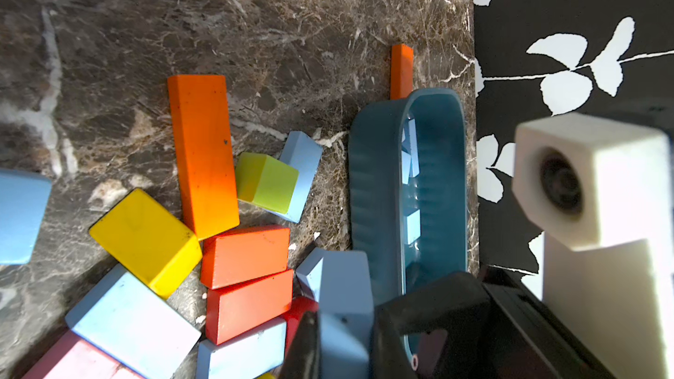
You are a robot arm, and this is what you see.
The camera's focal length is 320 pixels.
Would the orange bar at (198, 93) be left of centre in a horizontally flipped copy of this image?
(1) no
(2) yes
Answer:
1
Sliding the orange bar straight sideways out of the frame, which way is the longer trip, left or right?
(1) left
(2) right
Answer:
2
